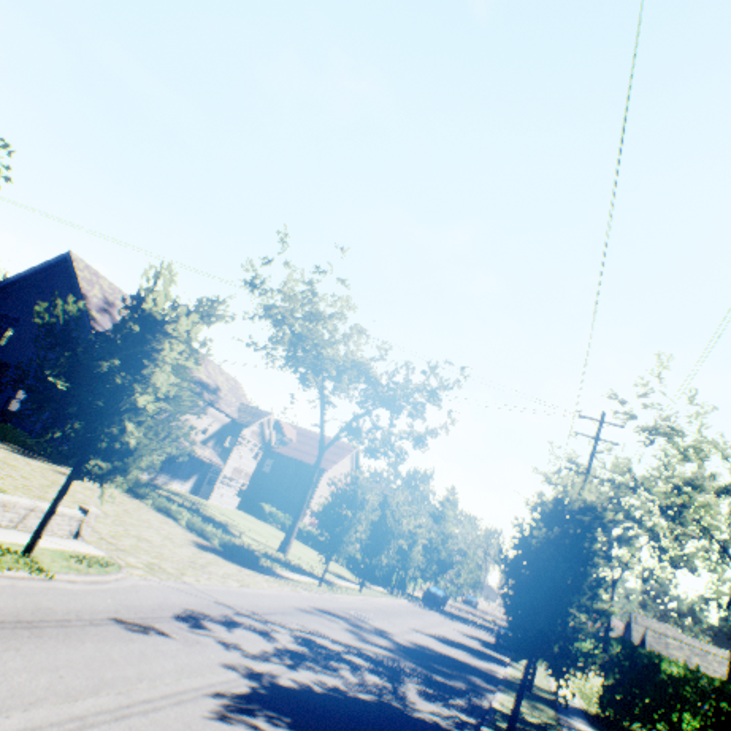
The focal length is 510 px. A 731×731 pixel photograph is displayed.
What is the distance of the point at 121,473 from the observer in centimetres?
1170

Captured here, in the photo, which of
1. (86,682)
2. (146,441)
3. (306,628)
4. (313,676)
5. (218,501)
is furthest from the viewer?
(218,501)

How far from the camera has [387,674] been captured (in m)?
13.3

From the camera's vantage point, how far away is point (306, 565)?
112 ft

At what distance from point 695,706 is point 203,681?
2009 cm

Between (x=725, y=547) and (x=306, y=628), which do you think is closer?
(x=306, y=628)

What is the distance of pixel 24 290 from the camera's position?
34750 millimetres

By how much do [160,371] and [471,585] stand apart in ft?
239

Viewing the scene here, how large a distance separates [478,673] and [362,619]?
522 centimetres

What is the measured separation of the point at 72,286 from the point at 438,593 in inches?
1543

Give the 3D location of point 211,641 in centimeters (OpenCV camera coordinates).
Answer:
(-318, 582, 1054)

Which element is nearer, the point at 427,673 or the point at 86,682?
the point at 86,682

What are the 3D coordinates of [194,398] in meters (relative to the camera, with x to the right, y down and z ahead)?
(-4.19, 0.90, 12.91)

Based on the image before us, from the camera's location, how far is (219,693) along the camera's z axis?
799cm

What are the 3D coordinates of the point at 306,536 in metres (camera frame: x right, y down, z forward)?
(-5.35, 16.30, 47.28)

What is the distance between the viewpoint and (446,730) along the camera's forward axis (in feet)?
34.3

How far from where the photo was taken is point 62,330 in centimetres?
1157

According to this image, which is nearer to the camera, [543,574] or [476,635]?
[543,574]

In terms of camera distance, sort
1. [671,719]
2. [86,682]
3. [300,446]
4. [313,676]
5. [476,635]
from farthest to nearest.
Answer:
[300,446]
[476,635]
[671,719]
[313,676]
[86,682]

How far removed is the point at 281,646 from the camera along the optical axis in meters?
12.1

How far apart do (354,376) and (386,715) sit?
1197 inches

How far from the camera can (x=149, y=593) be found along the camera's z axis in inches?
490

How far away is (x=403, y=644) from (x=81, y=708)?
1529 centimetres
